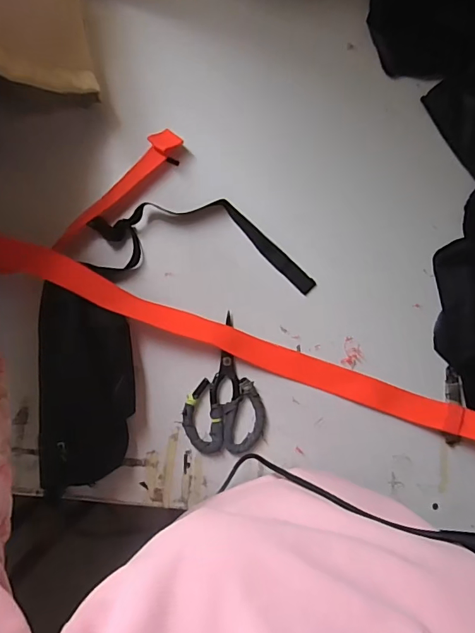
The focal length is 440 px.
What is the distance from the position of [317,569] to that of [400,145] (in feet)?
1.893

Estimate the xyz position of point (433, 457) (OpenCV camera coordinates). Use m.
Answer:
(0.264, 0.190, 0.598)

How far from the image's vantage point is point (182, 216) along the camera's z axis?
0.630m

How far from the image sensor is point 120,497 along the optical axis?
1.904 feet

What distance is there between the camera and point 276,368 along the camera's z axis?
1.995ft

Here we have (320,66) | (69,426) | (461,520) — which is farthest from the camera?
(320,66)

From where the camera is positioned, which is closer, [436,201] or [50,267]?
[50,267]

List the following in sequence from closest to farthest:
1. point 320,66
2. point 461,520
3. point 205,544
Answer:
1. point 205,544
2. point 461,520
3. point 320,66

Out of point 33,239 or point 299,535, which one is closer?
point 299,535

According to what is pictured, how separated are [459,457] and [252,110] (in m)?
0.574

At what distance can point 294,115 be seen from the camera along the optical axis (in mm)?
664

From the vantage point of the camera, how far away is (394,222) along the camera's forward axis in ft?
2.087

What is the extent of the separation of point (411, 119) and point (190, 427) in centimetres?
53.2

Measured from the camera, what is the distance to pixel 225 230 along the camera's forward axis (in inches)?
24.59

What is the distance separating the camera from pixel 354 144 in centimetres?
65.1

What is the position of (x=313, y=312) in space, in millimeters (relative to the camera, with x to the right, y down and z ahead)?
(106, -6, 617)

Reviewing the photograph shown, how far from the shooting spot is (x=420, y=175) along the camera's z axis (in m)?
0.628

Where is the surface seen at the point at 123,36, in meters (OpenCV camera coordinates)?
(-0.164, -0.402, 0.638)

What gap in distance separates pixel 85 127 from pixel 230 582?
2.020 ft

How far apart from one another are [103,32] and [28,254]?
1.130 ft

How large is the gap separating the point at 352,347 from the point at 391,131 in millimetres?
315

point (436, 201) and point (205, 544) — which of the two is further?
point (436, 201)

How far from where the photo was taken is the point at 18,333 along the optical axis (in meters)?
0.602
